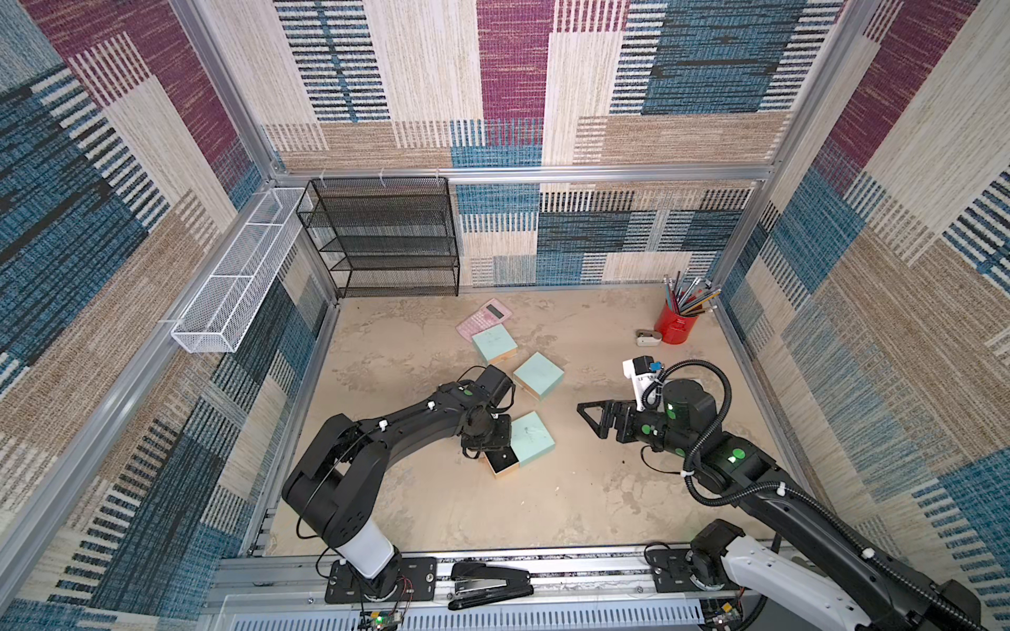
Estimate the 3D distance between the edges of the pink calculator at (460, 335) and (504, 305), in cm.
15.5
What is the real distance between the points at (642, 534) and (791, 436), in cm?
46.6
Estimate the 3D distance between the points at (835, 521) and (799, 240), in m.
0.67
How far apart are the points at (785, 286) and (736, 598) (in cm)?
68.5
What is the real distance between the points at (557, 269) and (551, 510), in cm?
68.8
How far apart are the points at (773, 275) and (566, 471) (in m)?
0.71
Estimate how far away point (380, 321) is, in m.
1.16
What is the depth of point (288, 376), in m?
1.02
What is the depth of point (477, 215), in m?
1.07
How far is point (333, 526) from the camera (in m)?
0.44
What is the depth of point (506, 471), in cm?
85.5
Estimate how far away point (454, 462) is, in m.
0.90
